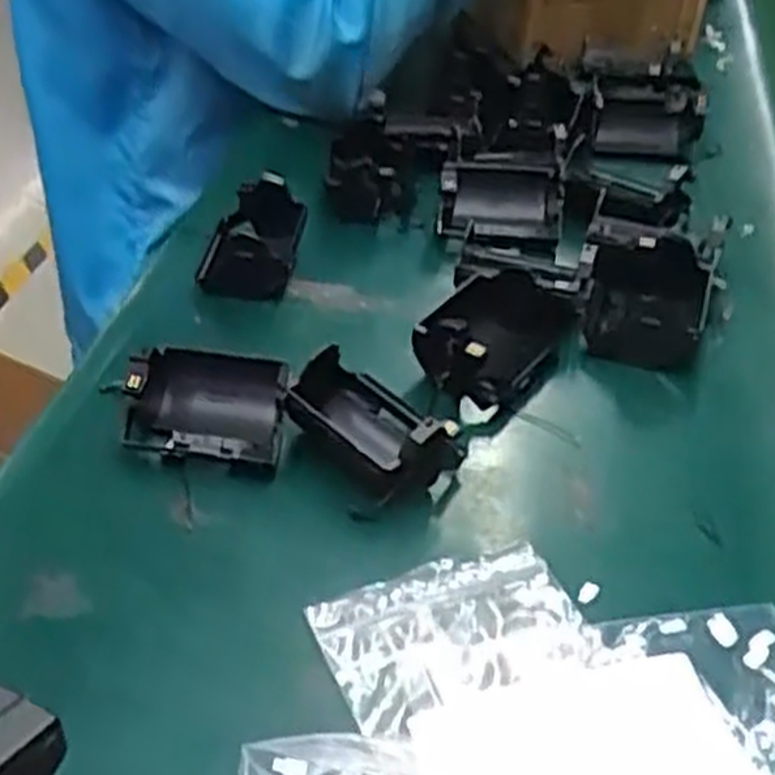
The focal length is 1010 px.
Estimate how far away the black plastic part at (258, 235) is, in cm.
56.6
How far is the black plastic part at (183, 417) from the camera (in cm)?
45.4
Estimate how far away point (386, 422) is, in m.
0.421
